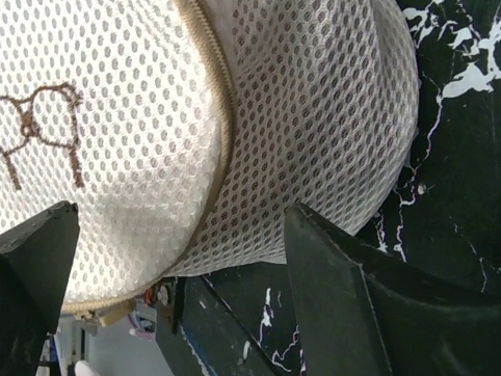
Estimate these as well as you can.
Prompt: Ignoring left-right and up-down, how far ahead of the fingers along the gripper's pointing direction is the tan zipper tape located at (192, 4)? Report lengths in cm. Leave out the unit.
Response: 2.9

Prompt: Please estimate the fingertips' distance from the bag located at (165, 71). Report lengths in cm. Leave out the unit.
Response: 4.7

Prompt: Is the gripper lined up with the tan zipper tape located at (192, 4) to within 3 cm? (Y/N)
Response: N

